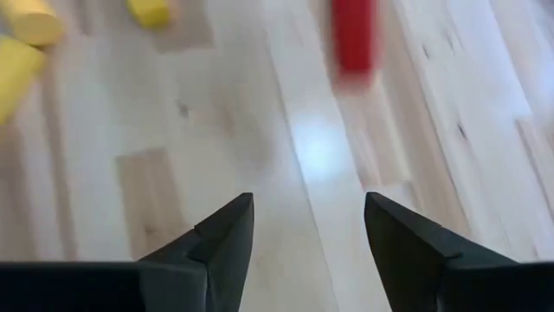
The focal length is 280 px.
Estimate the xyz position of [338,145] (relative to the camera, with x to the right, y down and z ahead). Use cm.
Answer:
(4.5, -1.0, 22.5)

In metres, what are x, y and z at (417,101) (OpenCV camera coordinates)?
(0.117, -0.048, 0.240)

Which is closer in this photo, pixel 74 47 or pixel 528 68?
pixel 74 47

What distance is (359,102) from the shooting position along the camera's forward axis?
23.4 centimetres

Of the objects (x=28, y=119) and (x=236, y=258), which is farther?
(x=28, y=119)

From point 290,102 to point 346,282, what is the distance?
14.4 centimetres

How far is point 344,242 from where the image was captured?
8.39 inches

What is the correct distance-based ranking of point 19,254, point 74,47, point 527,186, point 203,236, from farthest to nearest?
point 527,186 → point 74,47 → point 19,254 → point 203,236

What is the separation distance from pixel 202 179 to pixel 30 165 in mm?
120

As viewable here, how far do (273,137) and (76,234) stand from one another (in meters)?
0.155

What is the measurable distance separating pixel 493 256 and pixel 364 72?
20.2 cm

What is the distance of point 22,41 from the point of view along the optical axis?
0.198 metres

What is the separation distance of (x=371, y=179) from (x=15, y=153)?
26.3cm

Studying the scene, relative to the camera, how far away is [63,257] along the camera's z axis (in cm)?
19.0

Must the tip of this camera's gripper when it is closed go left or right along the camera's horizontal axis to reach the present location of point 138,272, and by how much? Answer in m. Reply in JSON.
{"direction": "left", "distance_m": 0.029}

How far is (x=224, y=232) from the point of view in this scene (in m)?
0.072

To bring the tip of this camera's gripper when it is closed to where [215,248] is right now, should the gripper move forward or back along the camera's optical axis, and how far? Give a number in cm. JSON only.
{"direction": "back", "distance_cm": 4.4}

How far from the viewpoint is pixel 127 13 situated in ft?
0.733

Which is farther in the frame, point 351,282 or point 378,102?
point 378,102

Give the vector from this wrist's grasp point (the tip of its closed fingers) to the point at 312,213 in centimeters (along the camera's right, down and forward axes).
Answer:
(1.3, 2.4, 10.5)

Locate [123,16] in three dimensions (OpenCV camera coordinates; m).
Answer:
(-0.126, -0.113, 0.223)

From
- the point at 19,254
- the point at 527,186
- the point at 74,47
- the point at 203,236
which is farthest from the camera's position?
the point at 527,186

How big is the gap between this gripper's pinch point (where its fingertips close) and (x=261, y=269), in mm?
115

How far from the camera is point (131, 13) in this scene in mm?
224

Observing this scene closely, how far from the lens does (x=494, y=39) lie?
259mm

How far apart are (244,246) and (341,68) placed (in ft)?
0.624

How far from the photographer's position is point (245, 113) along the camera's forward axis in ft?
0.726
